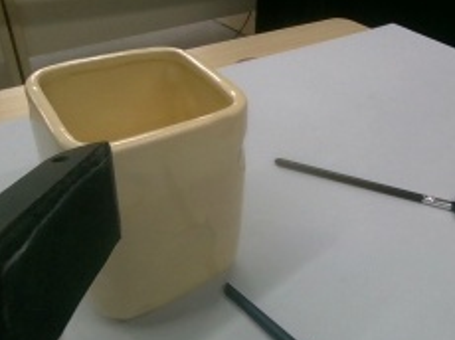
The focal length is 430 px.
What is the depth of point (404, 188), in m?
0.324
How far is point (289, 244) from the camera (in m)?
0.268
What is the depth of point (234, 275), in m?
0.245
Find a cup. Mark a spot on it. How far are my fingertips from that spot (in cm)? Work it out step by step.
Where the fingertips would meet: at (314, 156), depth ≈ 11.4 cm
Cup: at (139, 99), depth ≈ 24.0 cm
Forward = object depth - fingertip depth = 24.0 - 11.4 = 12.6 cm
Right of the fingertips ≈ -8.7 cm
Down from the fingertips ≈ -2.3 cm
Distance = √(forward² + right² + down²) = √(12.6² + (-8.7)² + (-2.3)²) = 15.5 cm
